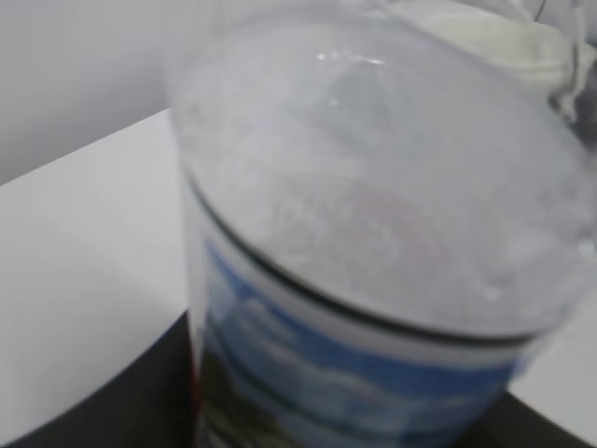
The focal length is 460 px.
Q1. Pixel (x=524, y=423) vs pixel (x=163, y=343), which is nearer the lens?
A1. Pixel (x=524, y=423)

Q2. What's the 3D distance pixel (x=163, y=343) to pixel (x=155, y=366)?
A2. 0.4 in

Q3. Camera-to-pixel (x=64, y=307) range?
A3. 8.9 in

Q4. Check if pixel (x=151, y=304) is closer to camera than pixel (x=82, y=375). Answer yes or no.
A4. No

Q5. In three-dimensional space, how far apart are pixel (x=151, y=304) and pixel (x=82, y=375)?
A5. 1.7 in

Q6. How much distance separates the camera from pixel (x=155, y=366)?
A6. 3.4 in

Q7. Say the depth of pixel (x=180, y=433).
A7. 3.6 in

